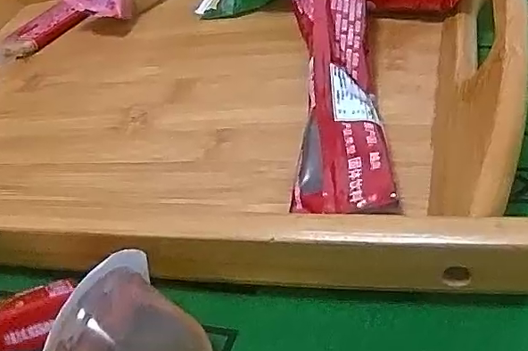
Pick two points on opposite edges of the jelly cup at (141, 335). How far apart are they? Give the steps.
True size ≈ 4.2 cm
Edge pixels: (45, 343), (204, 331)
Size in the image = sqrt((204 - 45)^2 + (343 - 331)^2) = 159 px
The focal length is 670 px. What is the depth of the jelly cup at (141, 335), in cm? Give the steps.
Depth = focal length * true size / size in the image = 670 * 4.2 / 159 = 17.7 cm
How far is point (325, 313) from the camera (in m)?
0.200
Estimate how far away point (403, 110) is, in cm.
25.3
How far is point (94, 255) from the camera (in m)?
0.218
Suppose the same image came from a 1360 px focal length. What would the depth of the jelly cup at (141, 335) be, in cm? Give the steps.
Depth = focal length * true size / size in the image = 1360 * 4.2 / 159 = 35.9 cm
